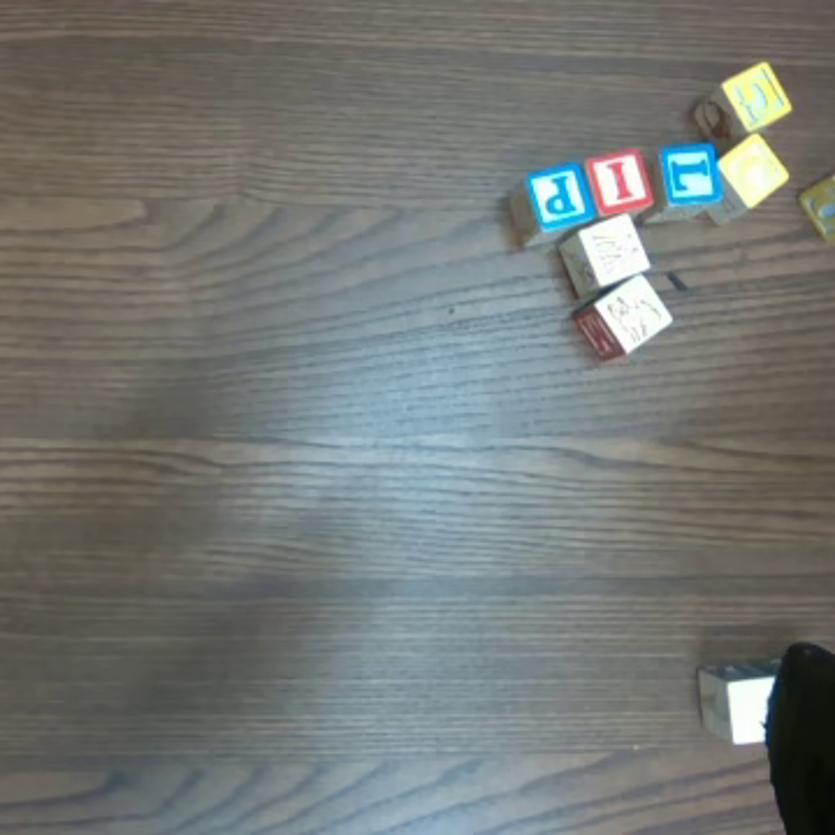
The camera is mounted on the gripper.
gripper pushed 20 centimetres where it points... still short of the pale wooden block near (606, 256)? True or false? True
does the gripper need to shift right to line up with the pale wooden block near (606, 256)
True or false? True
